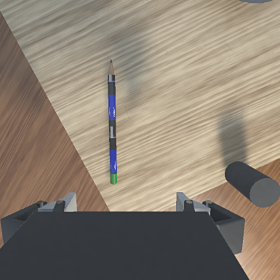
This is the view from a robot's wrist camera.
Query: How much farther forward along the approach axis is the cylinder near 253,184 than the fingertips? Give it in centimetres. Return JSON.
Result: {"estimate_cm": 2.3}
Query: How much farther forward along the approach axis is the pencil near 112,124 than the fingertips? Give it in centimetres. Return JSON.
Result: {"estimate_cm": 5.9}
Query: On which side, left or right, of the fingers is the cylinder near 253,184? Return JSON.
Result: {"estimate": "right"}
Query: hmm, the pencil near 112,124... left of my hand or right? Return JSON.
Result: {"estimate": "left"}
